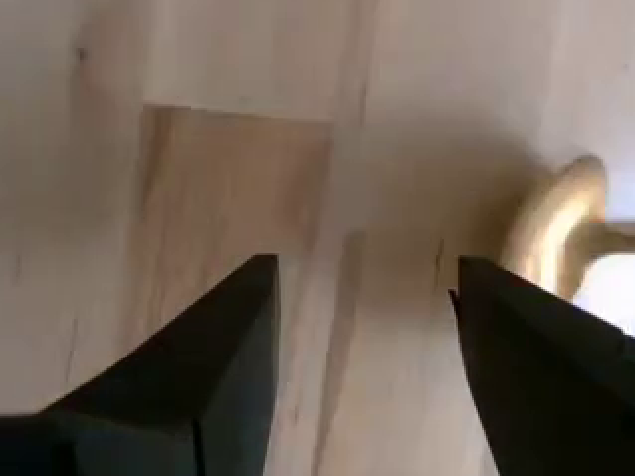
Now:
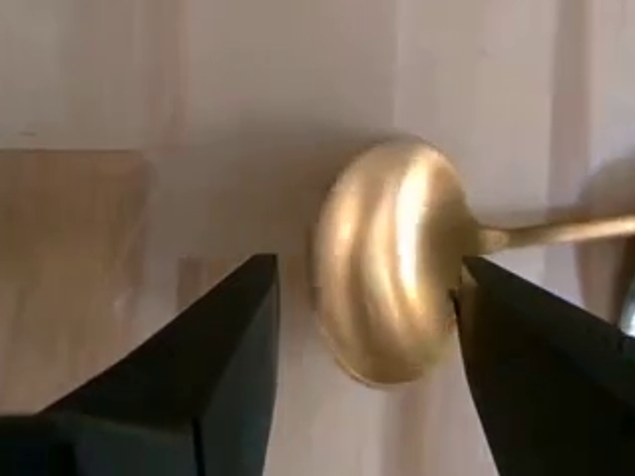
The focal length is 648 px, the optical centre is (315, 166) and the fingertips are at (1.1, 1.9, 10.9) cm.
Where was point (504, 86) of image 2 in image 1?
out of view
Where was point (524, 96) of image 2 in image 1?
out of view
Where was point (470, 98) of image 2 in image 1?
[608, 110]
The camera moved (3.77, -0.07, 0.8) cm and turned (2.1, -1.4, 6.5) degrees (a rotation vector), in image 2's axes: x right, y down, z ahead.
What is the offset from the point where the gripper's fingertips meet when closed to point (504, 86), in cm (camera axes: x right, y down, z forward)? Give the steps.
Match in image 1: out of view, so can't triangulate
Depth ≈ 14.9 cm
Right of the camera = (x − centre x) × depth / focal length = (504 − 315) × 14.9 / 648 = 4.3 cm
Down from the camera = (y − centre y) × depth / focal length = (86 − 166) × 14.9 / 648 = -1.8 cm
From the fingertips = (right, down, depth) − fingertips = (4.3, -1.8, 14.9) − (1.1, 1.9, 10.9) = (3.2, -3.7, 4.0) cm
Between the fingers? no
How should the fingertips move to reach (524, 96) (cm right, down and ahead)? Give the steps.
Match in image 1: out of view, so can't triangulate
Depth ≈ 15.1 cm
Right of the camera = (x − centre x) × depth / focal length = (524 − 315) × 15.1 / 648 = 4.9 cm
Down from the camera = (y − centre y) × depth / focal length = (96 − 166) × 15.1 / 648 = -1.6 cm
From the fingertips = (right, down, depth) − fingertips = (4.9, -1.6, 15.1) − (1.1, 1.9, 10.9) = (3.8, -3.5, 4.2) cm
Between the fingers? no
